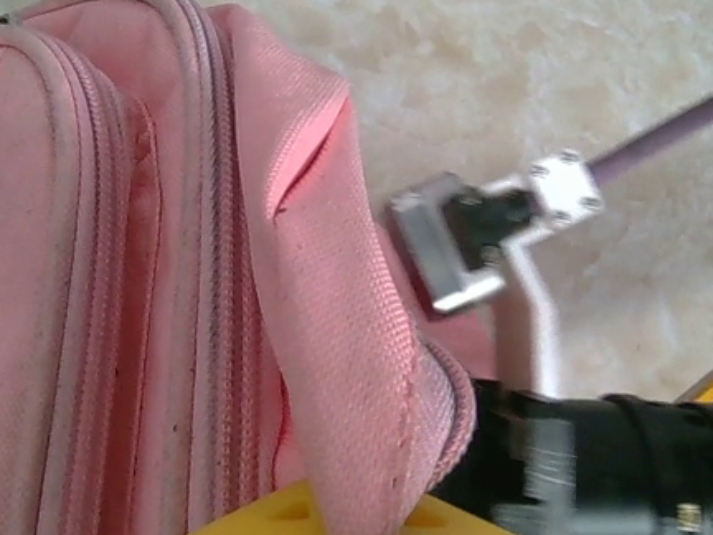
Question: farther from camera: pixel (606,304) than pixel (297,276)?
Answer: Yes

